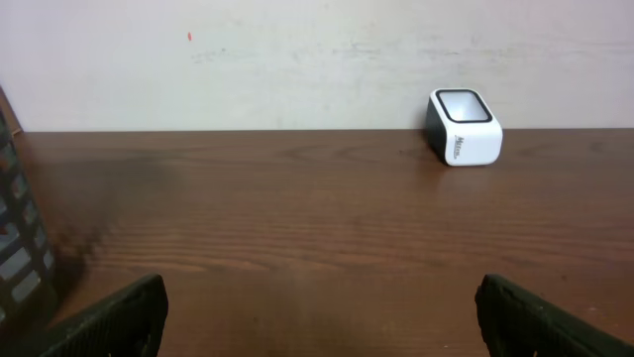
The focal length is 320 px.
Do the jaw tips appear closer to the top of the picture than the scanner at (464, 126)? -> no
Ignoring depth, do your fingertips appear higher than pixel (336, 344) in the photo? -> yes
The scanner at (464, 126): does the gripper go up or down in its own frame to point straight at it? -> down
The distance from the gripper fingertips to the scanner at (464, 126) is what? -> 442 millimetres
